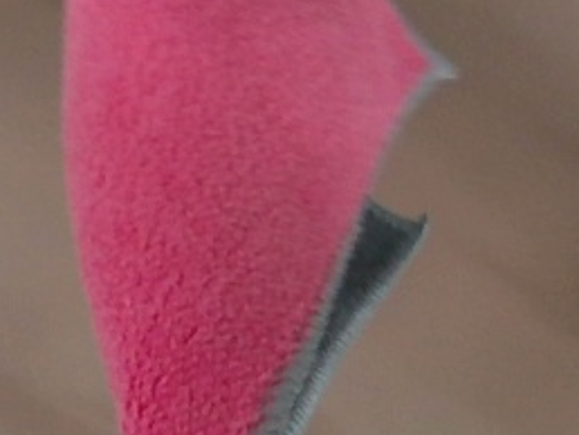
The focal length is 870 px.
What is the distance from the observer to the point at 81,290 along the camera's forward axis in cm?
68.1

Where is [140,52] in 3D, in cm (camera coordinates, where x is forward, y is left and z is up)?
(15.8, 2.8, 3.0)

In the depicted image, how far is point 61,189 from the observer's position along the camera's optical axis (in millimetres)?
618

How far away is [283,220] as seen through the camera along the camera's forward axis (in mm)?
152

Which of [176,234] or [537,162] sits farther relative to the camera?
[537,162]

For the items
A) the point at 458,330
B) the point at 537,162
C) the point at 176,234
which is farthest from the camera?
the point at 458,330

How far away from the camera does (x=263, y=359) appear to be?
0.14m

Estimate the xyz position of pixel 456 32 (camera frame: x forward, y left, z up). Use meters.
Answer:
(0.550, -0.103, 0.116)

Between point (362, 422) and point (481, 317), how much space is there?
0.16 m

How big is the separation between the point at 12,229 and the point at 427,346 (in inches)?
13.48

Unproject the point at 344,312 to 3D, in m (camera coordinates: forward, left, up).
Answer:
(0.160, -0.010, -0.017)

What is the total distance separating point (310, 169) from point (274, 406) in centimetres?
4.3

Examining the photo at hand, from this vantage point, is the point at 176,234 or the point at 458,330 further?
the point at 458,330

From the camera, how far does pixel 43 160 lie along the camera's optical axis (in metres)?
0.60

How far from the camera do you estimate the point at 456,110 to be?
58.6 centimetres

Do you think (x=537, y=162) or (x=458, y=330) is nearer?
(x=537, y=162)

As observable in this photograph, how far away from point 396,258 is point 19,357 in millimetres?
614

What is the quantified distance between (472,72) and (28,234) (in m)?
0.34

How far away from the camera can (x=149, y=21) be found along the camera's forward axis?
16.0 cm

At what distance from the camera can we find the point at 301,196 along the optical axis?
155 millimetres

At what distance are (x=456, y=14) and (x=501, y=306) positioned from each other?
254 millimetres

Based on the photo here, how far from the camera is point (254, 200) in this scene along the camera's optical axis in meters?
0.15

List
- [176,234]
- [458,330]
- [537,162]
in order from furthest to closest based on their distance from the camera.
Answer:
[458,330], [537,162], [176,234]
